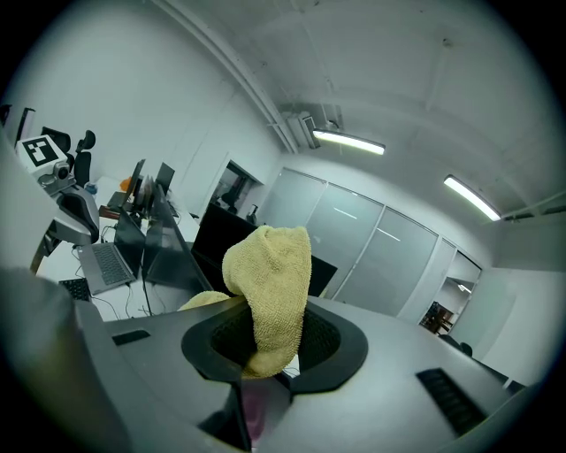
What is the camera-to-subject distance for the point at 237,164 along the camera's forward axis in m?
2.391

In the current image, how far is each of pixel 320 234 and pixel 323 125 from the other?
2390mm

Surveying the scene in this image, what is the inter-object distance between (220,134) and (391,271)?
369.0 cm

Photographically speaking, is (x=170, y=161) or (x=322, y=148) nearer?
(x=170, y=161)

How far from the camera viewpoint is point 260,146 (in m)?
2.566

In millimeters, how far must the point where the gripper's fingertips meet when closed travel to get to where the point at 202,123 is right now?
2450

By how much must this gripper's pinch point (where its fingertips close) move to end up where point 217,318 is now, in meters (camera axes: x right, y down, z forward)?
(-0.032, 0.003, -0.039)

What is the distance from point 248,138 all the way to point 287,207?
162.5 cm

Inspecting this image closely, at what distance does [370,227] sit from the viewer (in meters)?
2.129

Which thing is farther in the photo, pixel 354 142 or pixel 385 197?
pixel 385 197

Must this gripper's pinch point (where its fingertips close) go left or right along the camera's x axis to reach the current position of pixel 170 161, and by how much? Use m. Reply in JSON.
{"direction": "left", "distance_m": 1.598}

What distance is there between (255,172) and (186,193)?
1.499 metres

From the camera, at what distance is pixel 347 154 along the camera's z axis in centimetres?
245.1

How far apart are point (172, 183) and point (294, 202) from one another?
7.428ft

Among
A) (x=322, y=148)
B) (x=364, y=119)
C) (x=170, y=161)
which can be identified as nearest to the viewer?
(x=170, y=161)

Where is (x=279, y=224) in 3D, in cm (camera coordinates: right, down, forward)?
(-6.9, -5.8, 292.5)

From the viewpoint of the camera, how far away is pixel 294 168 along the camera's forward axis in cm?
293.5

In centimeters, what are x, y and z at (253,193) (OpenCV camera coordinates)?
(-73.9, -86.4, 333.0)

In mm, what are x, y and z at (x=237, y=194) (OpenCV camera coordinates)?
(-1061, -778, 3034)

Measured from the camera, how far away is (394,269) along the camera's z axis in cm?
183.7

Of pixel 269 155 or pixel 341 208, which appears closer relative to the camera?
pixel 341 208

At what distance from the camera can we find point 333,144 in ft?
8.534

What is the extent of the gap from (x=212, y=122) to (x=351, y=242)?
10.098 feet

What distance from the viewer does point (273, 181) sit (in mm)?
3124

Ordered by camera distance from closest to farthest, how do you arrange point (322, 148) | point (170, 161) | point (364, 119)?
point (170, 161) → point (364, 119) → point (322, 148)

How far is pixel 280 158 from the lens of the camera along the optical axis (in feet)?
10.299

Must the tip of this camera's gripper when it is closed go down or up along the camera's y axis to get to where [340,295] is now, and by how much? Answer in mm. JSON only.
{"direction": "down", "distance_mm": 1209}
